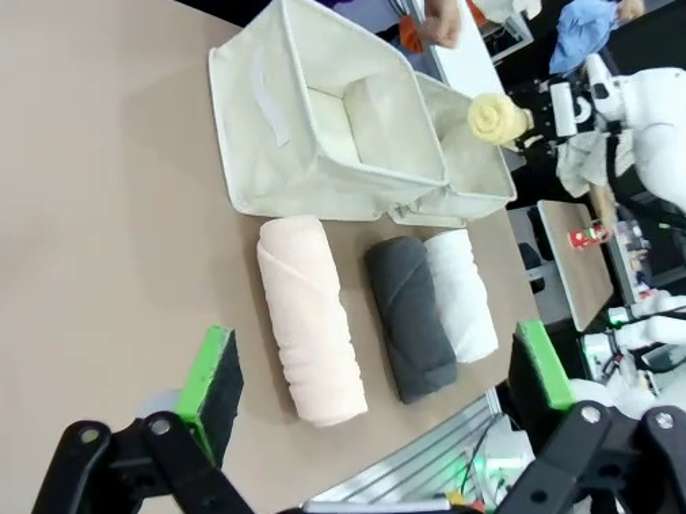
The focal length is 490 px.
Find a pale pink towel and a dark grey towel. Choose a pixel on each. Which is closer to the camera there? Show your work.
Pale pink towel: pixel (296, 261), depth ≈ 48.7 cm
Dark grey towel: pixel (416, 342), depth ≈ 60.6 cm
Depths: 48.7 < 60.6
Closer to the camera: pale pink towel
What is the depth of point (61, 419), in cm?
29.3
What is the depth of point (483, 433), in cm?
103.9
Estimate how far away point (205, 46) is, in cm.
58.1
